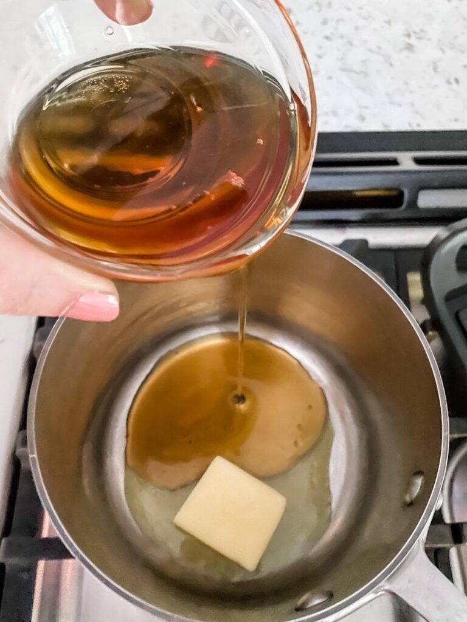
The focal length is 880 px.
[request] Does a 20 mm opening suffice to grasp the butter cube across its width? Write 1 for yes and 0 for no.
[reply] 0
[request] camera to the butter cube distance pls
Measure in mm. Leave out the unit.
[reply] 379
